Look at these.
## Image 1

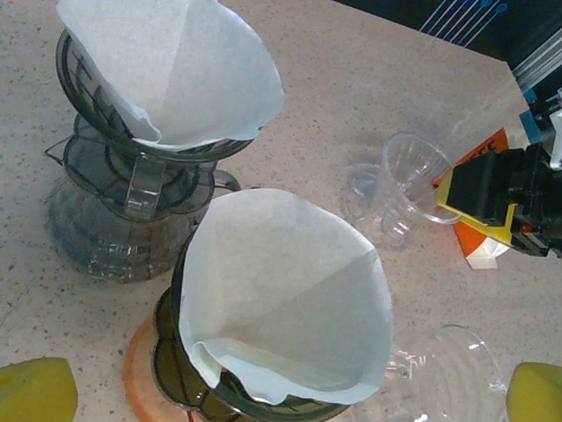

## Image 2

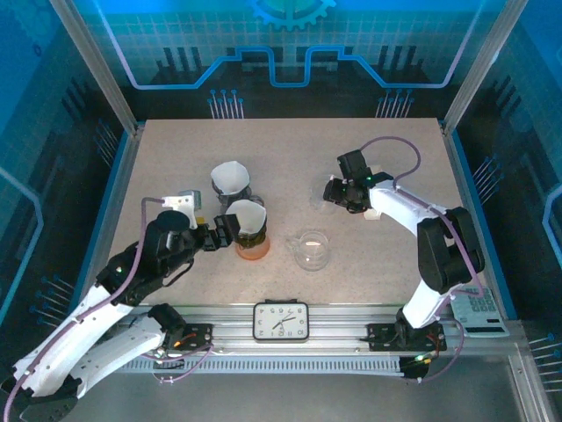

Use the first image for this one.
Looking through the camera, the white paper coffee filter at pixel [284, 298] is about 24.1 cm away.
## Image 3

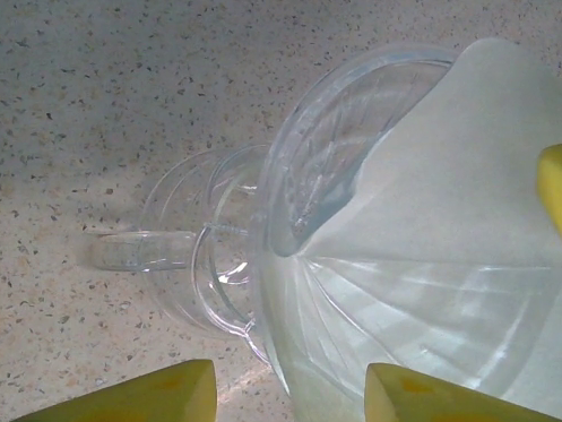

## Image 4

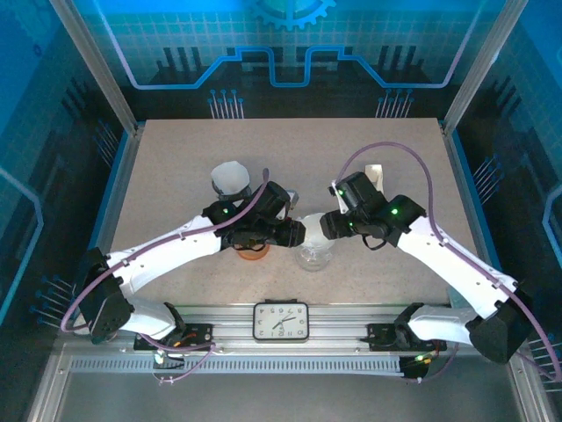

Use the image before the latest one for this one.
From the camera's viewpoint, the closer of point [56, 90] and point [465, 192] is point [465, 192].
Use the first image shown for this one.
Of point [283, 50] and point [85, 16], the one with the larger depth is point [283, 50].
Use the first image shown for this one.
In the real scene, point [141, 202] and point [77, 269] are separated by 15.6 cm, point to point.
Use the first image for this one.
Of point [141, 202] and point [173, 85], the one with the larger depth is point [173, 85].
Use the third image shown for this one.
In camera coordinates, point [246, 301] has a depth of 26.8 cm.
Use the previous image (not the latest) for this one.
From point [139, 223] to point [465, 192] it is 17.4 cm.
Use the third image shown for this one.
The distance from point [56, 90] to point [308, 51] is 15.7 cm.
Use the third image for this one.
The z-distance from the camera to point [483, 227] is 14.0 cm.
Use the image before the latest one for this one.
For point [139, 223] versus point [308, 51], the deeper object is point [308, 51].
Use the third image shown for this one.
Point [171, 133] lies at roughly 25.5 cm from the camera.
